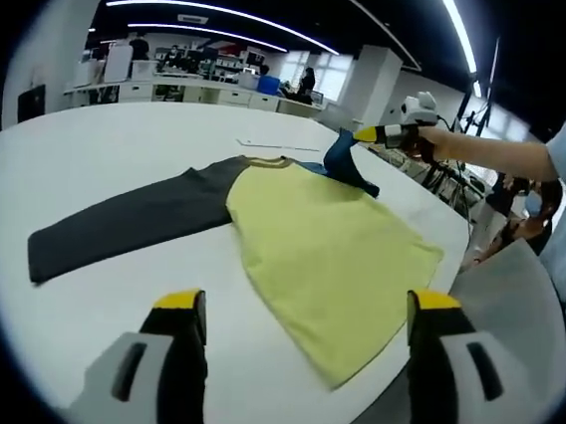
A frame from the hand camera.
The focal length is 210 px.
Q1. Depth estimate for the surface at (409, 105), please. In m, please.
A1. 0.33

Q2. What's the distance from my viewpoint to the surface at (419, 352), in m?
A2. 0.06

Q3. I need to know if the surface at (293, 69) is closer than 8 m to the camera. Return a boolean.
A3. true

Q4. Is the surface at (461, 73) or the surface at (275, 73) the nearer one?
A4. surface at (461, 73)

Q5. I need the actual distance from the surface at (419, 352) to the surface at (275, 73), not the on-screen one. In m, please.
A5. 7.40

